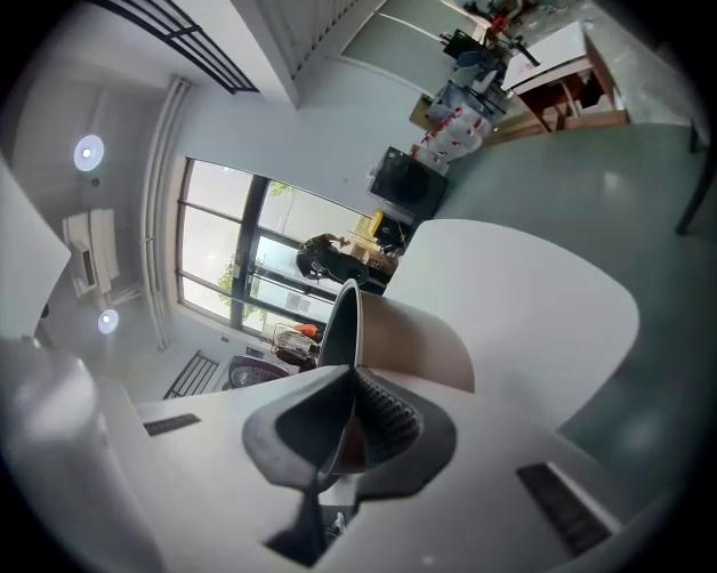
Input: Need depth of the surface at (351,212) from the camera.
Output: Approx. 2.87 m.
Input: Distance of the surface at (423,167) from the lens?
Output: Approx. 1.67 m.
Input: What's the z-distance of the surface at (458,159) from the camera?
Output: Approx. 1.72 m.
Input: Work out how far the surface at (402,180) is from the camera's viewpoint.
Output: Approx. 1.74 m.
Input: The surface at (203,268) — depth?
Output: Approx. 3.06 m.
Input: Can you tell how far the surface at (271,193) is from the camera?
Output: Approx. 2.63 m.
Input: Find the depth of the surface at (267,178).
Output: Approx. 2.46 m.
